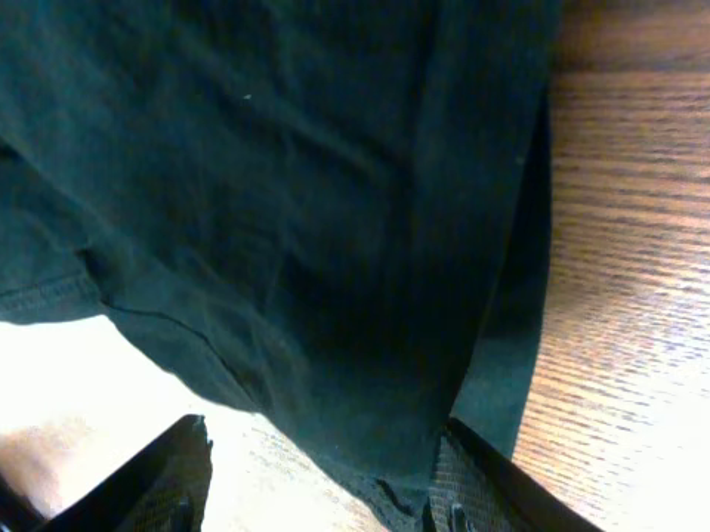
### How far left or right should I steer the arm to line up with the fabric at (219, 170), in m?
For the fingers to line up with the fabric at (219, 170), the hand should shift 0.028 m to the left.

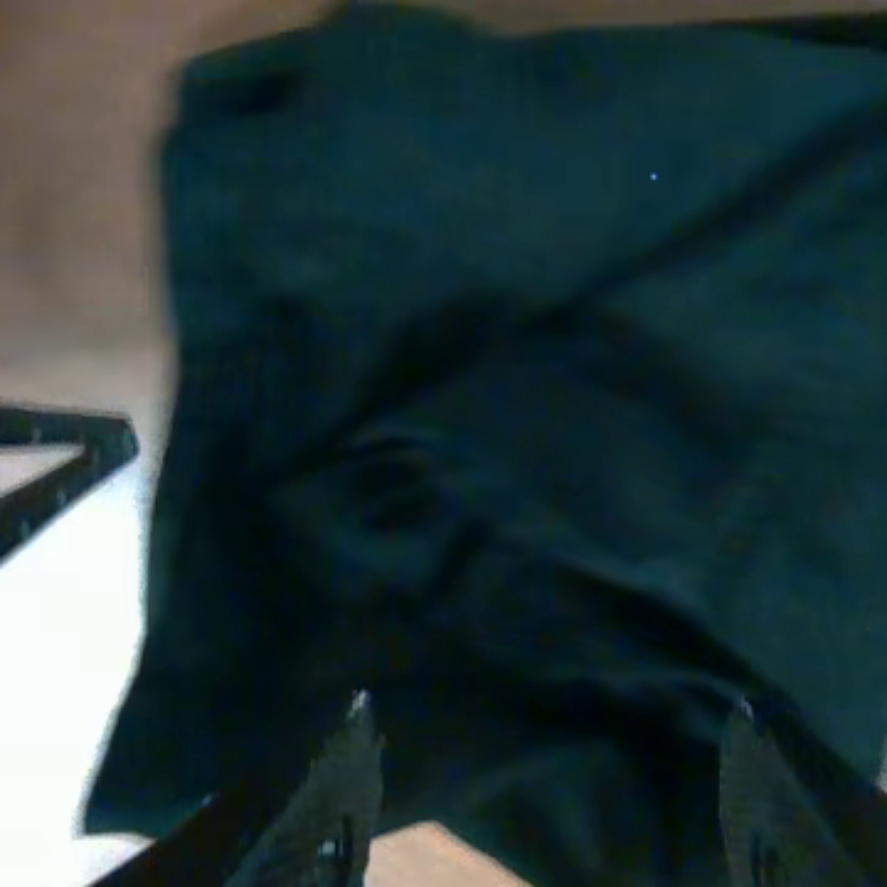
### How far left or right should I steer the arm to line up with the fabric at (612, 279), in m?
For the fingers to line up with the fabric at (612, 279), the hand should shift 0.020 m to the right.

